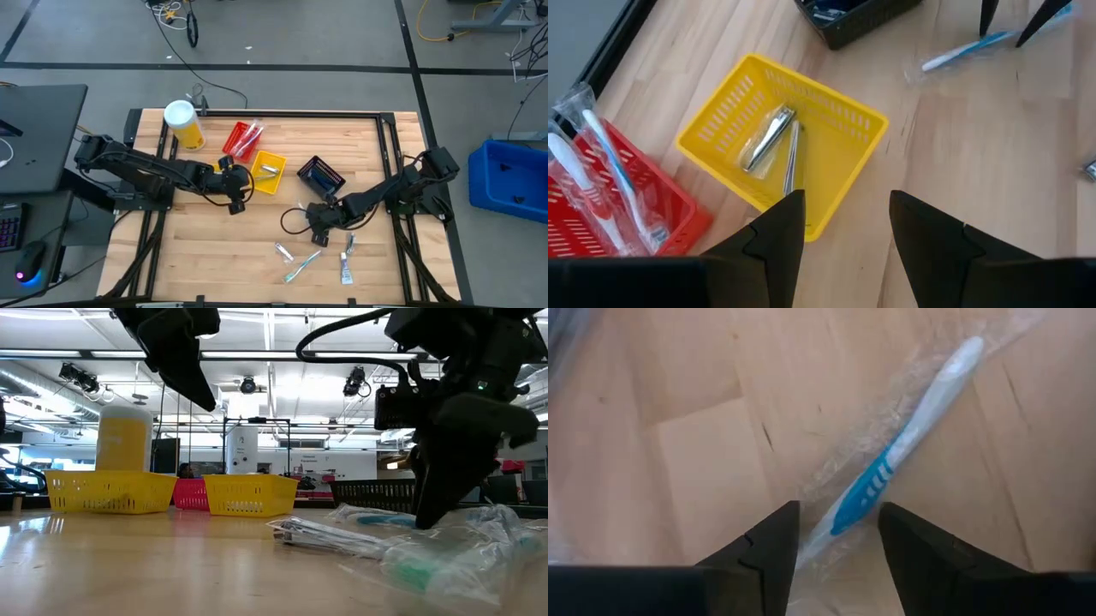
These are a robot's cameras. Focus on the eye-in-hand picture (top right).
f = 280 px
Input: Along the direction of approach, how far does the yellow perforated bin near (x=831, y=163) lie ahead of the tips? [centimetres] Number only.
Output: 15.5
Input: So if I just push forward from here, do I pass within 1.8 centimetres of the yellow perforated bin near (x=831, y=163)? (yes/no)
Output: No
